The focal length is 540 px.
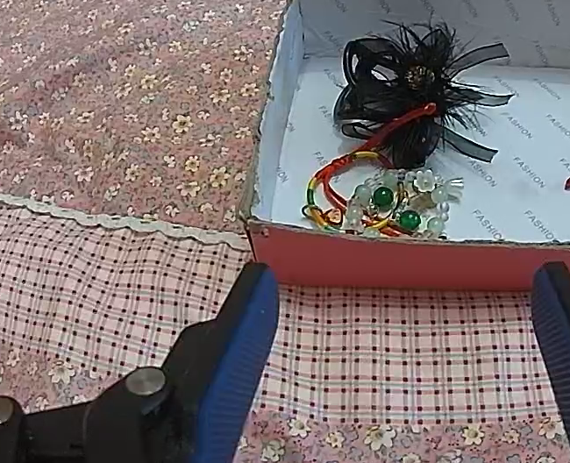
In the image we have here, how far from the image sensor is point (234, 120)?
11.57 inches

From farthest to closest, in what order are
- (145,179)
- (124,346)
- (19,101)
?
(19,101) → (145,179) → (124,346)

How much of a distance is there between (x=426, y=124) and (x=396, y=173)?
27mm

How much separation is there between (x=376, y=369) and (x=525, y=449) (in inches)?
2.66

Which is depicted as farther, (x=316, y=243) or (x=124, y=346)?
(x=124, y=346)

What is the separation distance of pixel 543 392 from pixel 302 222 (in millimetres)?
131

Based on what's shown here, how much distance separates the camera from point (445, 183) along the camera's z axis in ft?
0.812

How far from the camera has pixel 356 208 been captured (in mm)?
247

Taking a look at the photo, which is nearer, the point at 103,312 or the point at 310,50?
the point at 103,312

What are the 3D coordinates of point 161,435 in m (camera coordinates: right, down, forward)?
(-0.019, 0.031, 0.076)

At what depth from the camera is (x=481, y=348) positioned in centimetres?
20.8

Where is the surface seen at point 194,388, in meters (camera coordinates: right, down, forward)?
(-0.015, 0.025, 0.082)

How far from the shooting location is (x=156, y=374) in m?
0.084

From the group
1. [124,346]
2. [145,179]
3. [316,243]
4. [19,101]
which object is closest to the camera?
[316,243]

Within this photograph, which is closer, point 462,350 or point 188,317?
point 462,350

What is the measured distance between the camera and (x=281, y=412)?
0.204 m

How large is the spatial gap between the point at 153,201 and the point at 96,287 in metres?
0.054

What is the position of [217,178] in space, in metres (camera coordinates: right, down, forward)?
(-0.034, -0.026, 0.272)

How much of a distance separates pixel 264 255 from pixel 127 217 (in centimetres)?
8.5

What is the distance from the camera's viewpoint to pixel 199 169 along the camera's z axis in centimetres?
27.5

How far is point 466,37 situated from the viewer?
0.294 meters

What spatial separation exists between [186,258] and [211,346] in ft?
0.524

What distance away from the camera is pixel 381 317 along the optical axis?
0.223 m
